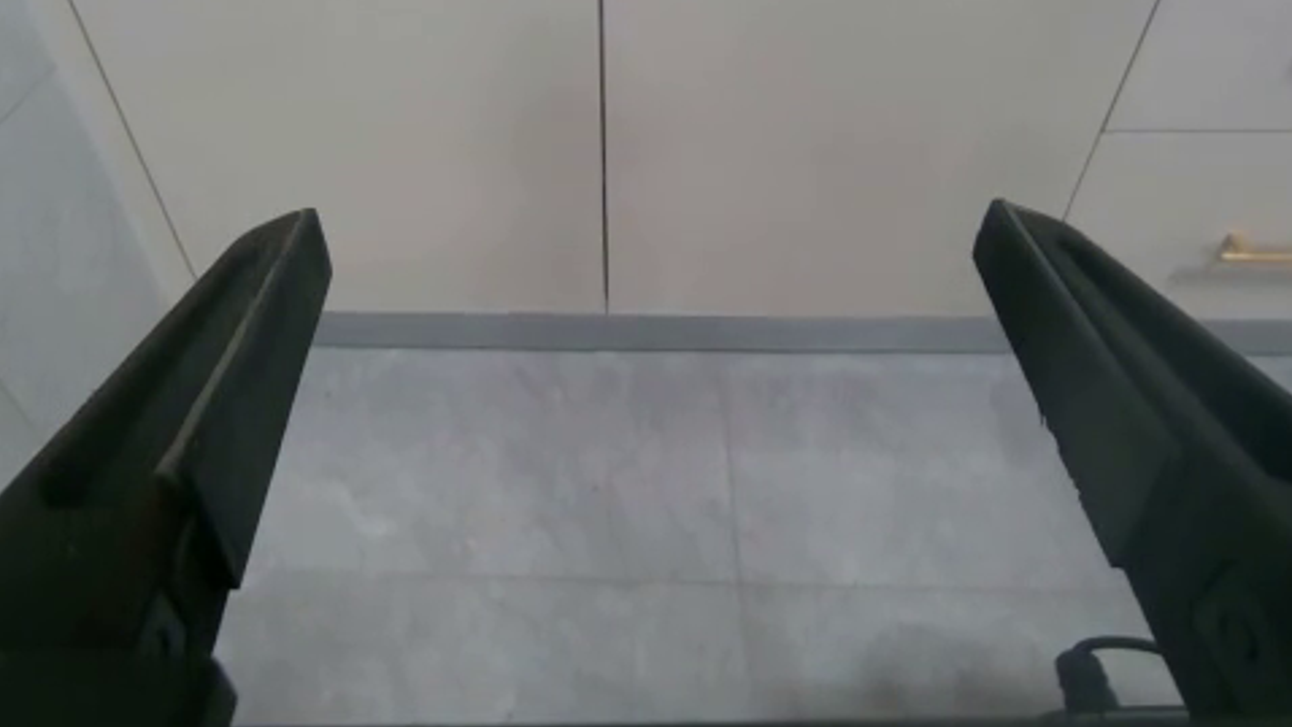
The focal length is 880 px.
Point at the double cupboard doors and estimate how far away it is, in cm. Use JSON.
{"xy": [409, 49], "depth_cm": 70.5}
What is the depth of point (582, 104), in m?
0.742
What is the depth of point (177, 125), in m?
0.757
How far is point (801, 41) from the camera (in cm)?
69.6
